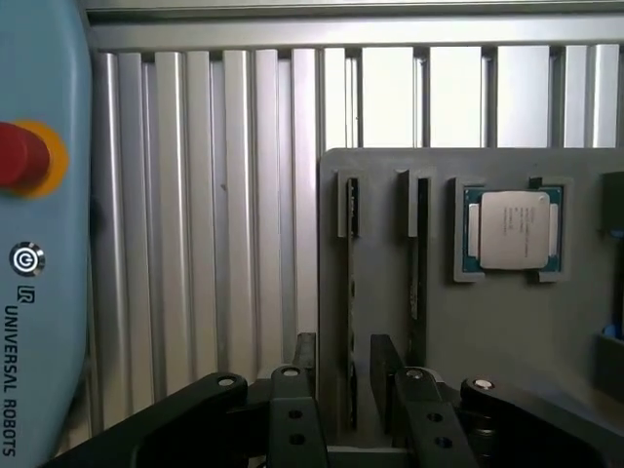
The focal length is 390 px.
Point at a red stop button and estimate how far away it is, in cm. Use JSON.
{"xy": [24, 155], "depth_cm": 16.7}
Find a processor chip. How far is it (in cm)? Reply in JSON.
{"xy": [514, 228], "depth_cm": 20.5}
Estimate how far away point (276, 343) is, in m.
0.231
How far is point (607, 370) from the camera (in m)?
0.213
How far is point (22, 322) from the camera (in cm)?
19.2
